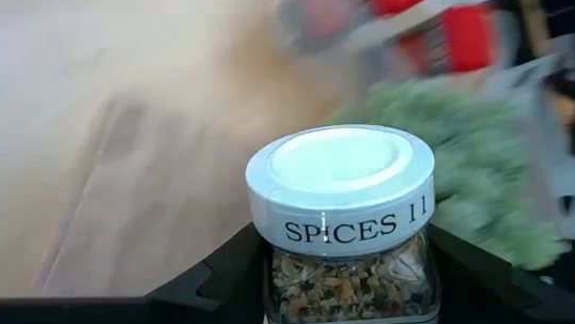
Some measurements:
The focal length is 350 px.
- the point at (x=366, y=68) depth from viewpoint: 30.9 centimetres
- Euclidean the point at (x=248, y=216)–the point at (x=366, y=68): 17.3 centimetres
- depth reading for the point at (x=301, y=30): 23.7 centimetres
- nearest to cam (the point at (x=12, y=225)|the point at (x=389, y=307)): The point at (x=389, y=307)
